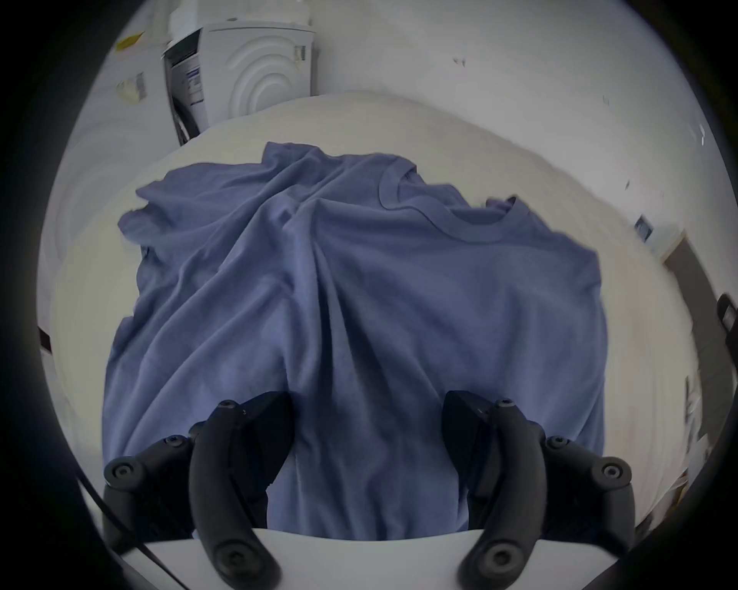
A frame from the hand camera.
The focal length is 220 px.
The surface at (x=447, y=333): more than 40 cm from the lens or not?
no
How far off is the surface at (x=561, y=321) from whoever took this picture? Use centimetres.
The surface at (x=561, y=321) sits about 14 cm away.
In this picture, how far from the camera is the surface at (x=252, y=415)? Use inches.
Somewhere near 3 in.
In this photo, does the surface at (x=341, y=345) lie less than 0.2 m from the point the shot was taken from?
yes
